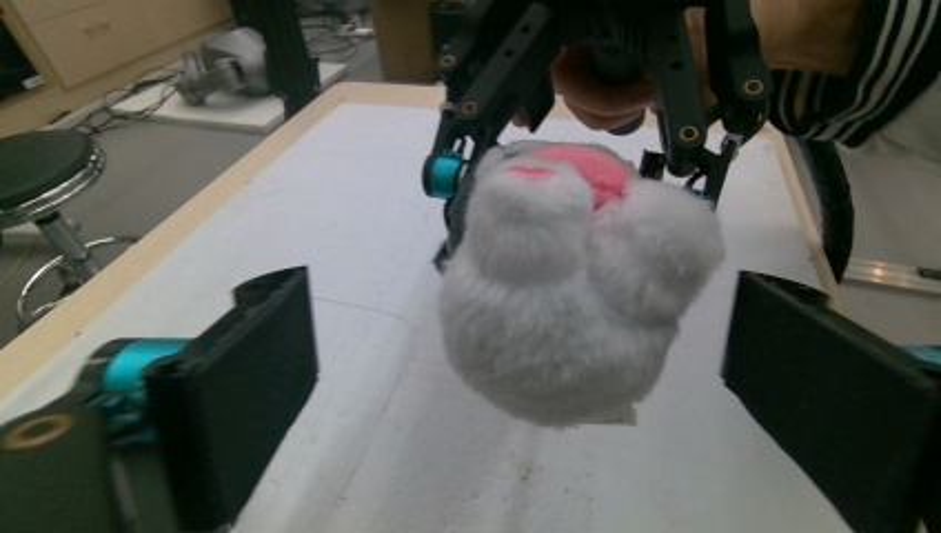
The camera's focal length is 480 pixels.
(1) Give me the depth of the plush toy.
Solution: Roughly 3.4 in.
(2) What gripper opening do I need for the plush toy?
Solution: Roughly 1.7 in.
